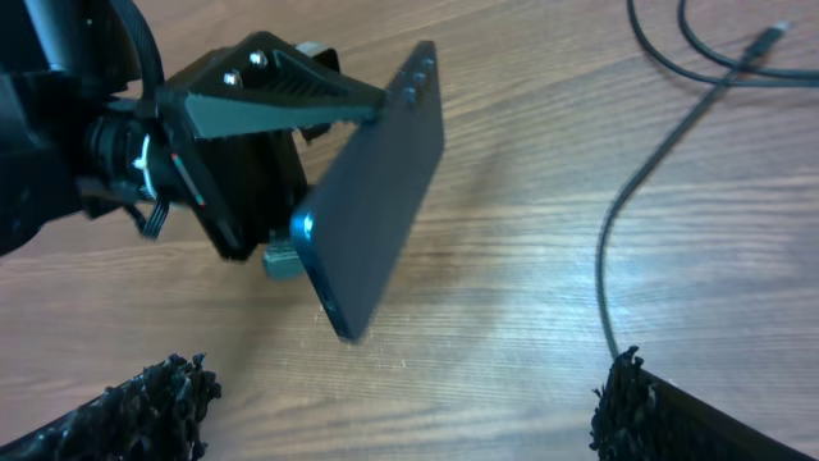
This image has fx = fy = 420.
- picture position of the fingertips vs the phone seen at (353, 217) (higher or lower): lower
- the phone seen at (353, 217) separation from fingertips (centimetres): 8
